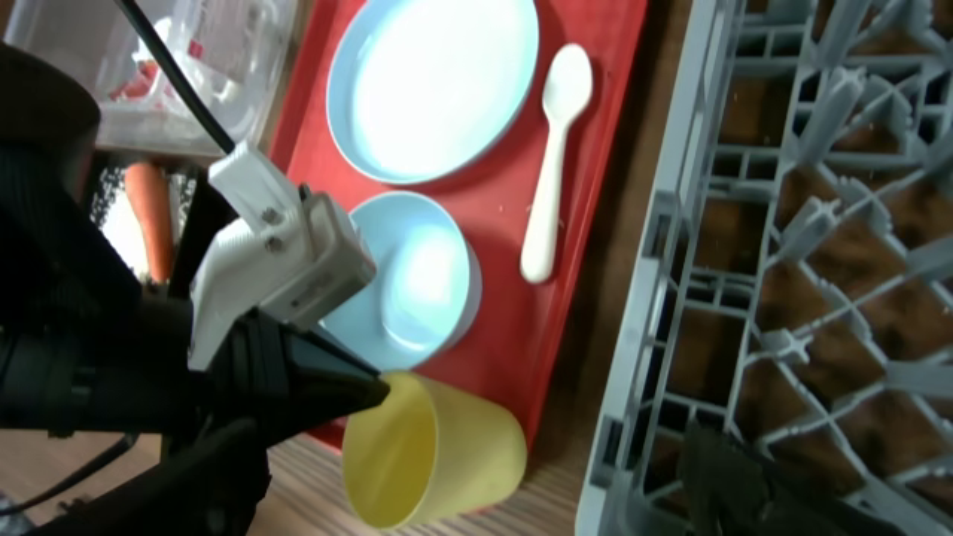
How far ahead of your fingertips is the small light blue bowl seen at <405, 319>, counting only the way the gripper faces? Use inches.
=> approximately 9.1 inches
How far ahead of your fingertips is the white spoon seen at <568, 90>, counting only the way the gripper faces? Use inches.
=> approximately 10.6 inches
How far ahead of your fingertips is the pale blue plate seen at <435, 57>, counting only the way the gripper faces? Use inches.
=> approximately 13.6 inches
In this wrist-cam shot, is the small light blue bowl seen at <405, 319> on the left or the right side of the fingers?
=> left
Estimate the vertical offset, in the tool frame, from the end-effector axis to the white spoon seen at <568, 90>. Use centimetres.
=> 4.5 centimetres up
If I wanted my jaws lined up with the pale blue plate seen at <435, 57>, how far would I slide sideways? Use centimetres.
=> 3.1 centimetres left
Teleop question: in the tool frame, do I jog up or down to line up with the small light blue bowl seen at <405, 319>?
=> down
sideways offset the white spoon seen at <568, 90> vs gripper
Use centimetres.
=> 6.2 centimetres right
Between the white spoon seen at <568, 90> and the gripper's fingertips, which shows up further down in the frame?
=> the gripper's fingertips
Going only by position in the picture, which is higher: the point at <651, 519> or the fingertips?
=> the fingertips
